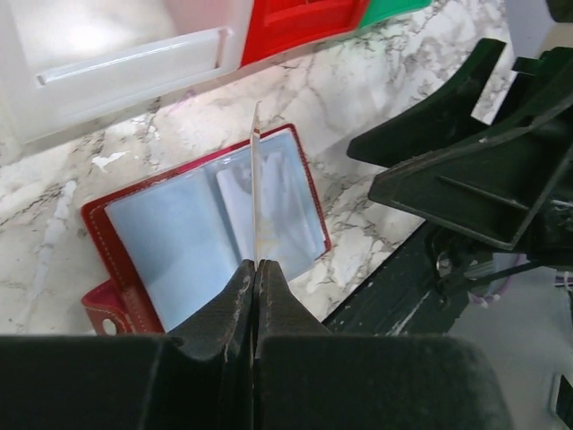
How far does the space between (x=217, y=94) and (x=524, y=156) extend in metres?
0.179

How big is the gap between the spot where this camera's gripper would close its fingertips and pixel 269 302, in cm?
5.1

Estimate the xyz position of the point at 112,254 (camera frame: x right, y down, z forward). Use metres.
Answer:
(-0.090, 0.021, 0.197)

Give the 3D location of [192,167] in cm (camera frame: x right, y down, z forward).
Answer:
(-5.6, -2.8, 23.3)

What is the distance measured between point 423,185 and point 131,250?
0.517ft

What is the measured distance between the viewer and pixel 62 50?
0.625ft

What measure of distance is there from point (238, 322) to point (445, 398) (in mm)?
60

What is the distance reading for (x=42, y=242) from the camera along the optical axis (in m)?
0.184

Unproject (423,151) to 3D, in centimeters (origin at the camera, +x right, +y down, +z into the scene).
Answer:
(10.0, -4.6, 28.3)

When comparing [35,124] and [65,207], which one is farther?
[65,207]

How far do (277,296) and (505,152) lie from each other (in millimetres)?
157

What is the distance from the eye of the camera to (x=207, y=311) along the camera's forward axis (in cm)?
9.2

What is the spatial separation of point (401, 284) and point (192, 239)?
238 millimetres

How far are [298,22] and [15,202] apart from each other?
0.606ft

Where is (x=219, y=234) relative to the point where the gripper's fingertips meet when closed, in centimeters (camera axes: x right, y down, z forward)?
(-3.1, -0.9, 8.9)

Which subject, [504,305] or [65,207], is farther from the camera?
[504,305]

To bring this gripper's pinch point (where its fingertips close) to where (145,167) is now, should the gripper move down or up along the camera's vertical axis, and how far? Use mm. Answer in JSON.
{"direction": "up", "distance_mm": 48}

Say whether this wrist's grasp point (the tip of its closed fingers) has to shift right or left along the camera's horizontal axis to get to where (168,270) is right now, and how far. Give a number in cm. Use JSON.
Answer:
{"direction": "left", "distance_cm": 5.5}

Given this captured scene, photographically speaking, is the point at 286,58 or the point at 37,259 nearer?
the point at 37,259

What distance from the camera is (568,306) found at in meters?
0.749

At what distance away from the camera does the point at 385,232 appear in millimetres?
368

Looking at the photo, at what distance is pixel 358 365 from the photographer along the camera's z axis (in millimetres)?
33

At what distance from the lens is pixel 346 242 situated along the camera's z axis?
33.0cm

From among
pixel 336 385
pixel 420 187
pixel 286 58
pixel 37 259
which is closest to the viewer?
pixel 336 385

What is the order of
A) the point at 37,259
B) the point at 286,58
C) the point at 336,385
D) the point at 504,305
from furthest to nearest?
the point at 504,305 > the point at 286,58 > the point at 37,259 > the point at 336,385

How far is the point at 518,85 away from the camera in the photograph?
258 mm

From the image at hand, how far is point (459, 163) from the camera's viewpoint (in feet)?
0.661
